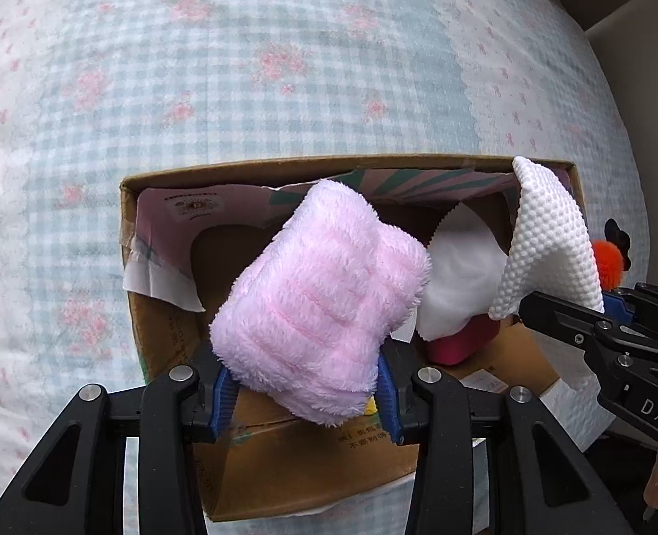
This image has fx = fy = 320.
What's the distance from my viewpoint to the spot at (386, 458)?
The camera is 161 millimetres from the spot at (386, 458).
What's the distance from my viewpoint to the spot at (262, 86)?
The camera is 221 millimetres from the spot at (262, 86).
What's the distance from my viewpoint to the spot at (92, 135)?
The camera is 182 millimetres from the spot at (92, 135).
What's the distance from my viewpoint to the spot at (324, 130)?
The camera is 236 millimetres from the spot at (324, 130).
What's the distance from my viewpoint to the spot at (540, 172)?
The camera is 122 millimetres from the spot at (540, 172).
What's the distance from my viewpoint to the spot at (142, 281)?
The camera is 115 millimetres from the spot at (142, 281).
